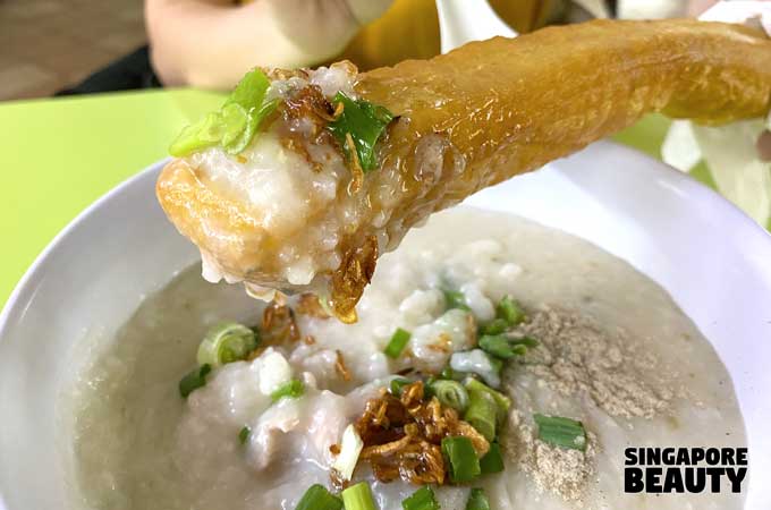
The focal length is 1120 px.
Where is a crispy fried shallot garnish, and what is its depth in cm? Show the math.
Location: (411, 435)
Opposite edges: (356, 431), (489, 443)
Span in the image = sqrt((489 - 356)**2 + (443 - 431)**2) = 134 px
Physical span ~ 3.0 cm
Depth = focal length * physical span / span in the image = 1120 * 3.0 / 134 = 25.1 cm
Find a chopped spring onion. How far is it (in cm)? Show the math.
Location: (229, 119)
Opposite edges: (174, 155), (269, 86)
Span in the image = sqrt((269 - 174)**2 + (155 - 86)**2) = 117 px
Physical span ~ 2.2 cm
Depth = focal length * physical span / span in the image = 1120 * 2.2 / 117 = 21.1 cm
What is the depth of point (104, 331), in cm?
28.2
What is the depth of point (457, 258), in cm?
31.6
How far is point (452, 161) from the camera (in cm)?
23.4
